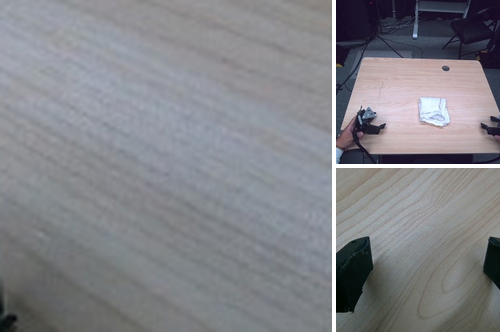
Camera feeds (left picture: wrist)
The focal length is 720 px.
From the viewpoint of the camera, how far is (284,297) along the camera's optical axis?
0.349ft

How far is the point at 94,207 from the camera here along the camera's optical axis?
114 mm

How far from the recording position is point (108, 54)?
128 mm

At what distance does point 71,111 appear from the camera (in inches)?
4.84

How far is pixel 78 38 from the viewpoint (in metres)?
0.130

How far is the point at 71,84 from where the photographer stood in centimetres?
12.5

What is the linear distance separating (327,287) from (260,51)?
0.146 ft

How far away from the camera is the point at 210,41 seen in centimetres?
12.9

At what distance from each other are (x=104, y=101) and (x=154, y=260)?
0.030 meters

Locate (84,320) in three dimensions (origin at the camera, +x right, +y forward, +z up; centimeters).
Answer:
(-1.2, 10.5, -2.2)

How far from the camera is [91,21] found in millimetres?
132

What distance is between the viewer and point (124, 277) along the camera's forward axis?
0.356 feet

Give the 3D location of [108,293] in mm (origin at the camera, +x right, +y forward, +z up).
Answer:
(-8, 107, -19)

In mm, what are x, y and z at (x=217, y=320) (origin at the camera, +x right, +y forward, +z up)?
(8, 105, -22)

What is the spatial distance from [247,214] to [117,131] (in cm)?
2.6
